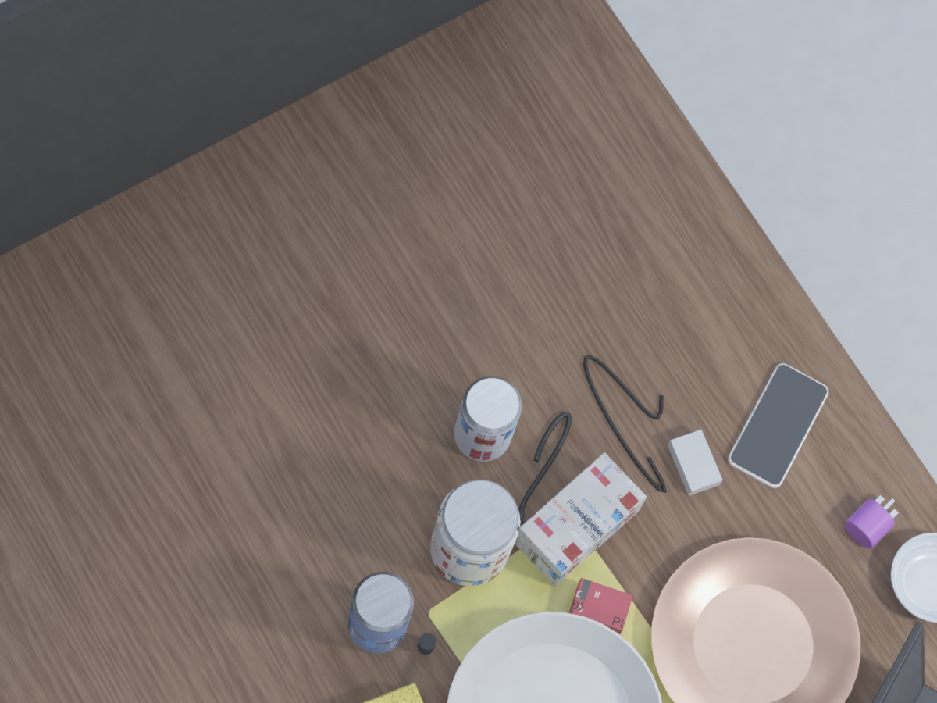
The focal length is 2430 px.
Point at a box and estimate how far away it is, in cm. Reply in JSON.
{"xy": [601, 604], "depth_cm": 271.0}
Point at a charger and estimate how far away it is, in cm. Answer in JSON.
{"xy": [871, 522], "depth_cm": 275.5}
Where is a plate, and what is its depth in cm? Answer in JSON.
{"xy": [755, 628], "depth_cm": 273.8}
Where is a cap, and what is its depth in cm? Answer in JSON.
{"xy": [426, 644], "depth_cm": 267.4}
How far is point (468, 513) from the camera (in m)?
2.61
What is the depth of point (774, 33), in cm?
366.7
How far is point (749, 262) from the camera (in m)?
2.88
